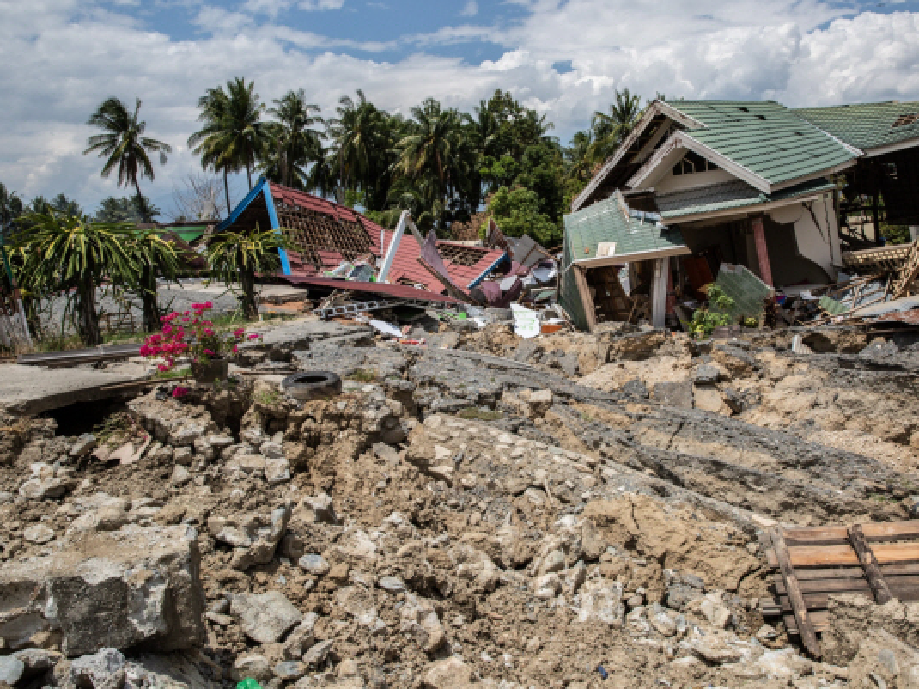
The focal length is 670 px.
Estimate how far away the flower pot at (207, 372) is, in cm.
609.4
